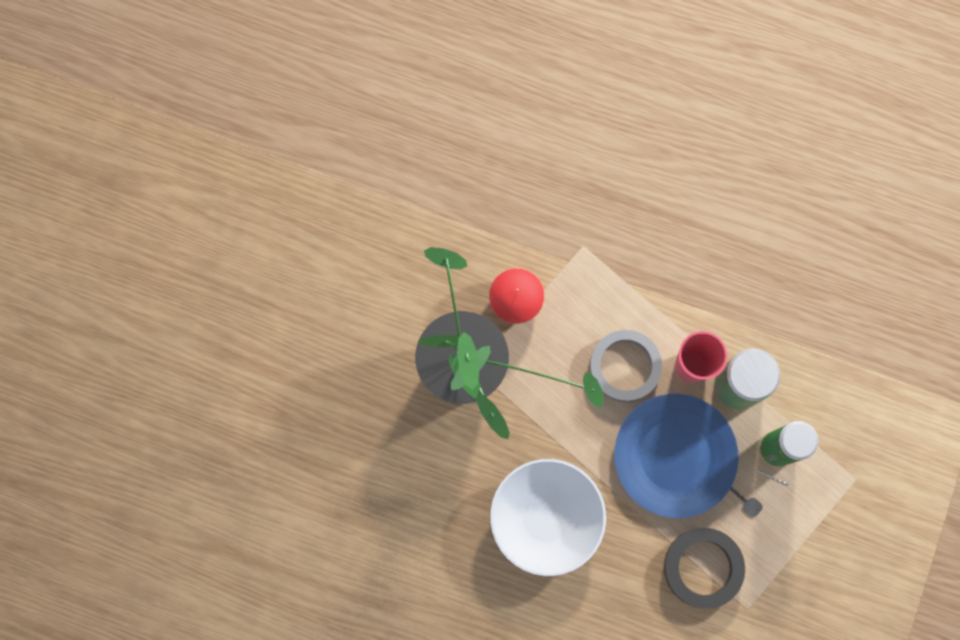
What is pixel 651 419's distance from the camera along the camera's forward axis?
1911 mm

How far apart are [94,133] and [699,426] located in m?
1.015

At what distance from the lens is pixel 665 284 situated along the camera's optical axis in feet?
9.335

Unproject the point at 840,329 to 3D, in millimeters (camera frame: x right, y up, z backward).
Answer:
(779, -21, -2828)

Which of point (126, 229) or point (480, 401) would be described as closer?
point (480, 401)

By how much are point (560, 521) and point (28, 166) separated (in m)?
0.964

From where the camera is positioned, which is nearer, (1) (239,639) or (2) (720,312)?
(1) (239,639)

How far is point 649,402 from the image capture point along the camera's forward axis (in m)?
1.908

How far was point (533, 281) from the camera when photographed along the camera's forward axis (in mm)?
1891

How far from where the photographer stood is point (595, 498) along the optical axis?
1865 mm

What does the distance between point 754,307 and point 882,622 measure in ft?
3.513

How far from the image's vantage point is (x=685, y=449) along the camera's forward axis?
1.909m

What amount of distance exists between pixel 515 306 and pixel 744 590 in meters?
0.523

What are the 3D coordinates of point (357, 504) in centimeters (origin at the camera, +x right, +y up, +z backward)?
(-17.8, -26.8, -189.9)

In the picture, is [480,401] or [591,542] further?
[591,542]

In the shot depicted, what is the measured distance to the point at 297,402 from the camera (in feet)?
6.317

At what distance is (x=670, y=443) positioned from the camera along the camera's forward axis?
191.0 cm
